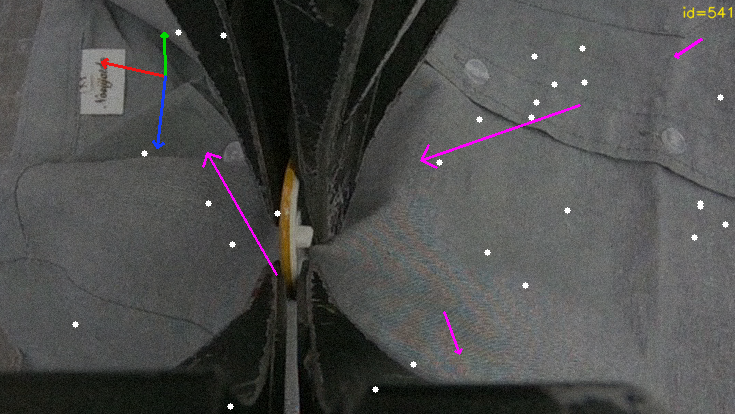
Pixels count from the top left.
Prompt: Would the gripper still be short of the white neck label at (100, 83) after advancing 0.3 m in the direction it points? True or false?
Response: False

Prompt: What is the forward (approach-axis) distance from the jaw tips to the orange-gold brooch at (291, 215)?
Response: That'd be 0.006 m.

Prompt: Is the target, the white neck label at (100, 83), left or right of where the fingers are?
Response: Left, I think.

